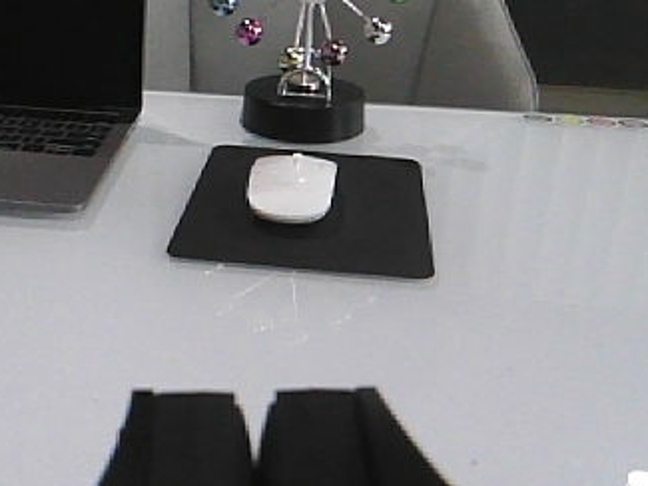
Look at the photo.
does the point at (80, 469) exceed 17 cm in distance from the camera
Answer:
yes
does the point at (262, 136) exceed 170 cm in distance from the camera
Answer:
no
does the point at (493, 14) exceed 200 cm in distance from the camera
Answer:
no
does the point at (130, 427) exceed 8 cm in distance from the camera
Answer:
yes
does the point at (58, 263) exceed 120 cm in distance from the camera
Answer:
no
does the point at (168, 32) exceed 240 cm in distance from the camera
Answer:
no
